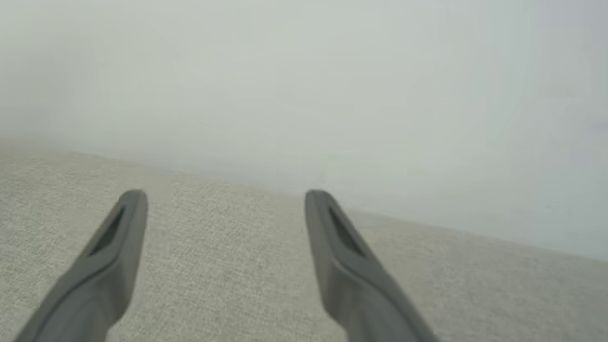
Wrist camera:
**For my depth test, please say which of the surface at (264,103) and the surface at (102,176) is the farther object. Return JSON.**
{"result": "surface at (264,103)"}

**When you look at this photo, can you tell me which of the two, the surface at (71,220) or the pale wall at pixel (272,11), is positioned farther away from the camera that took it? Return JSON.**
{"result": "pale wall at pixel (272,11)"}

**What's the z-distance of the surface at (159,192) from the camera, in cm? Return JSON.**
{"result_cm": 33.7}

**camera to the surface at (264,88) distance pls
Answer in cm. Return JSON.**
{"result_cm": 50.0}

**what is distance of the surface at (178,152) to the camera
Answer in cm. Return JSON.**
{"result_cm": 55.6}

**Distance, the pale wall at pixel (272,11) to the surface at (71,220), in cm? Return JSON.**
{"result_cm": 32.3}

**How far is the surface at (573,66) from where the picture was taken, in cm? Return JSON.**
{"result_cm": 44.1}

